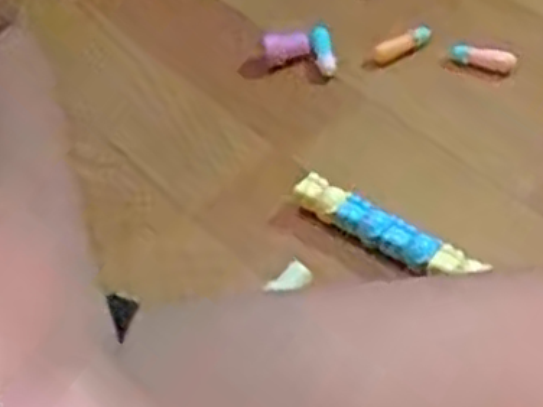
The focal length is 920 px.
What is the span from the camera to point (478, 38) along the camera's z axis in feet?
2.356

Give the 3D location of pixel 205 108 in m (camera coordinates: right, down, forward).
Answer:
(-0.050, -0.074, 0.719)

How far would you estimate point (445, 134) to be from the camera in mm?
681

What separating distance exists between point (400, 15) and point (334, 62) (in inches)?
3.23

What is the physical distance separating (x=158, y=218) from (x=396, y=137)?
18.6 centimetres

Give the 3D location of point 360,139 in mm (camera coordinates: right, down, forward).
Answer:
(68, -49, 694)

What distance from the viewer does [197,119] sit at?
28.07 inches

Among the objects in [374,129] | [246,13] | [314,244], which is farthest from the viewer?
[246,13]

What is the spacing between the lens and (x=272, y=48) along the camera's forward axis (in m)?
0.727

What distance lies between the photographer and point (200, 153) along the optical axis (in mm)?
694

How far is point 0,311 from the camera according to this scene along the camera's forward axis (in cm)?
34.9

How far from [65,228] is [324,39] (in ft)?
1.339

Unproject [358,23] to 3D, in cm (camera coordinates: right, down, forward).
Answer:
(7.4, -15.2, 76.2)

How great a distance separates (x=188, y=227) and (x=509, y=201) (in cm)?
22.4

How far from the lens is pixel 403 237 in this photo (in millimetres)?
596

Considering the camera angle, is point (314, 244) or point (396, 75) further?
point (396, 75)

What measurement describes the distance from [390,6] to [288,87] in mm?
122

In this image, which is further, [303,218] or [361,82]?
[361,82]

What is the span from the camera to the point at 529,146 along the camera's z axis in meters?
0.657

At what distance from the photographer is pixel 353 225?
2.015 feet

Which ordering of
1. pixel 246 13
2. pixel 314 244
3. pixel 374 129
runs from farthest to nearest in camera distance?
pixel 246 13 > pixel 374 129 > pixel 314 244

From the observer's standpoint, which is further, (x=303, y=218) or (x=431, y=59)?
(x=431, y=59)

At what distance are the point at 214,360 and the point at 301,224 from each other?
19.6 cm
